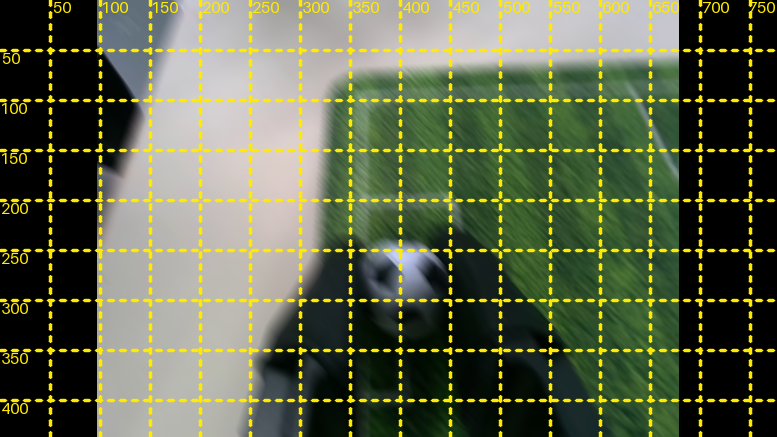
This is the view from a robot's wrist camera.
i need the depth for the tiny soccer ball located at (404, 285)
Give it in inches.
3.0 in

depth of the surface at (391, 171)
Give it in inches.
4.8 in

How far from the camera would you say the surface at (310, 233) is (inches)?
4.4 in

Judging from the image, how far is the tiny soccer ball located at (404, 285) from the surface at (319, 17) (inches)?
5.8 in

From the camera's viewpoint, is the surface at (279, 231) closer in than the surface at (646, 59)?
yes

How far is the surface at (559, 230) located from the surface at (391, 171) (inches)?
2.2 in

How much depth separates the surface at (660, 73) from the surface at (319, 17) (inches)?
1.2 in

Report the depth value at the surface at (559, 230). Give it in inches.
4.3 in

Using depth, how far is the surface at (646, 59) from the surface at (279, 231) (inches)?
6.4 in

